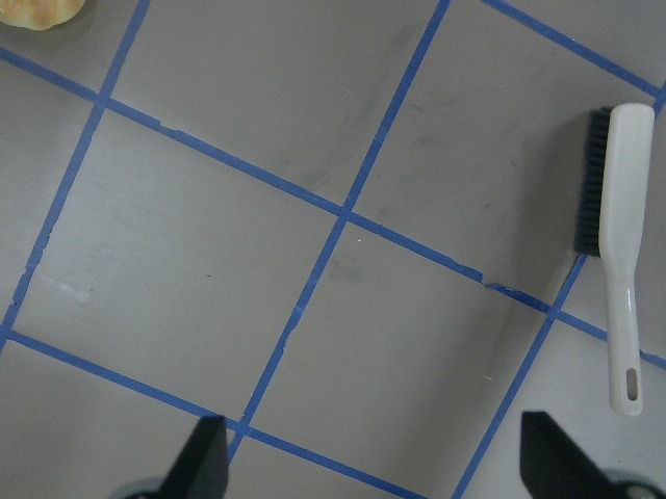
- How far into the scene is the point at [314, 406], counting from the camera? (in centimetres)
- 49 cm
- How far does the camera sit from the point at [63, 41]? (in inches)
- 17 in
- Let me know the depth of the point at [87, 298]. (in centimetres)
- 46 cm
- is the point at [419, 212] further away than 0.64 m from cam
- no
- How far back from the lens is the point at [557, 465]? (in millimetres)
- 121 mm
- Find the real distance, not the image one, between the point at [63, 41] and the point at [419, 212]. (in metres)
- 0.36 m
